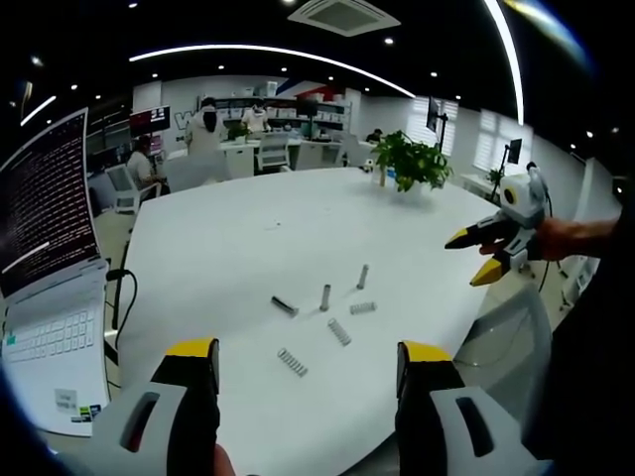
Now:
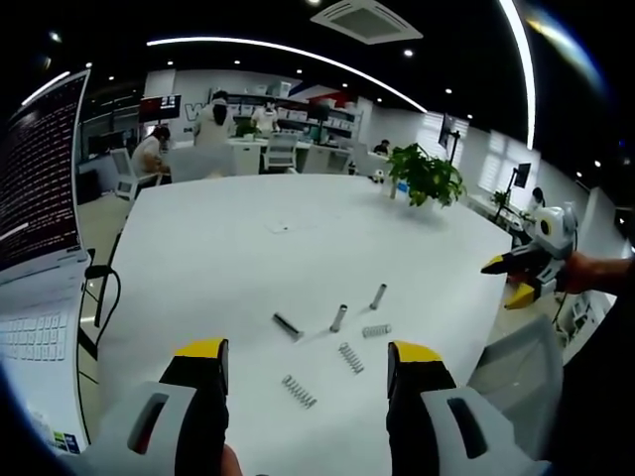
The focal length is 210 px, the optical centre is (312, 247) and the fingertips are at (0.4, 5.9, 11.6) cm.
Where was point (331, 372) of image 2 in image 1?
[321, 345]
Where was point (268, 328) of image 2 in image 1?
[267, 309]
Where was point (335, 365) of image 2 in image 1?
[325, 339]
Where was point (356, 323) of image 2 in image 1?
[344, 302]
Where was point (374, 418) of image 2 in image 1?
[361, 386]
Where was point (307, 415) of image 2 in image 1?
[299, 382]
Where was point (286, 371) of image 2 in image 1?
[281, 345]
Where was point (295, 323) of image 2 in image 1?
[291, 302]
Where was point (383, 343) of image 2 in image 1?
[369, 320]
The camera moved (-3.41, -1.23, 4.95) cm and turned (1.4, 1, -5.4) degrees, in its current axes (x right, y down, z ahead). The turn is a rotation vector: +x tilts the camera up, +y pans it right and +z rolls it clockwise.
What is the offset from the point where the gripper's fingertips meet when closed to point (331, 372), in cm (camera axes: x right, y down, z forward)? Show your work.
In image 1: (321, 345)
Lens distortion: too large to triangulate
Depth ≈ 26.4 cm
Right of the camera ≈ 2.8 cm
Down from the camera ≈ 18.0 cm
Offset = (right, down, depth) − fingertips = (2.8, 18.0, 26.4) − (0.4, 5.9, 11.6) = (2.4, 12.1, 14.8) cm
Between the fingers? no
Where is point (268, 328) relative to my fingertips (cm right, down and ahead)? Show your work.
In image 1: (267, 309)
Lens distortion: too large to triangulate
Depth ≈ 31.4 cm
Right of the camera ≈ -7.1 cm
Down from the camera ≈ 13.0 cm
Offset = (right, down, depth) − fingertips = (-7.1, 13.0, 31.4) − (0.4, 5.9, 11.6) = (-7.5, 7.1, 19.8) cm
Between the fingers? no
